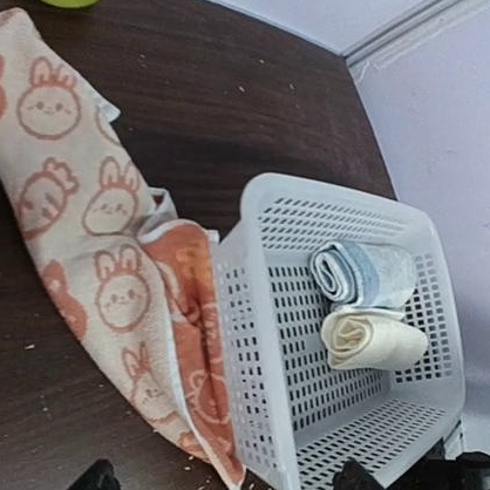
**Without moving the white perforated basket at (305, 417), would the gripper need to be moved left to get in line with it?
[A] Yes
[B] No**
B

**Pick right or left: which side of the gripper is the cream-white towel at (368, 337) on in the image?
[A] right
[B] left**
A

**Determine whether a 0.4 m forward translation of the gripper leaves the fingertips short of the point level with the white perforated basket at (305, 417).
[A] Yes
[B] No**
B

